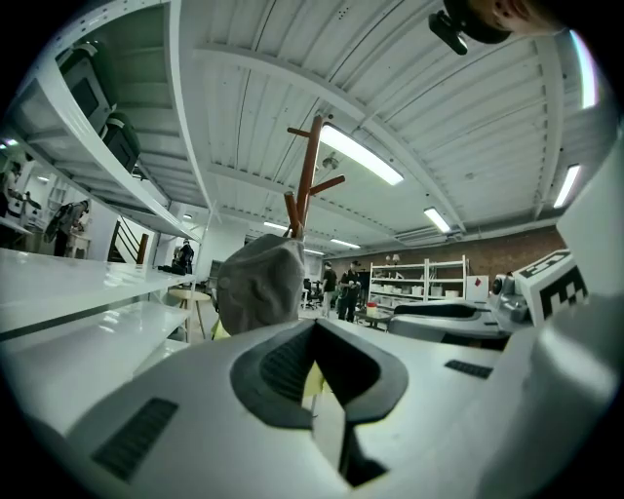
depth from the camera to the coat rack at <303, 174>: 1 foot.
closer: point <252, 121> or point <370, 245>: Point <252, 121>.
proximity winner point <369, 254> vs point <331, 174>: Point <331, 174>.
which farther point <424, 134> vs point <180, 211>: Point <180, 211>.
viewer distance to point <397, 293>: 12 feet.
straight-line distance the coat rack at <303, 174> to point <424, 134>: 6 feet.
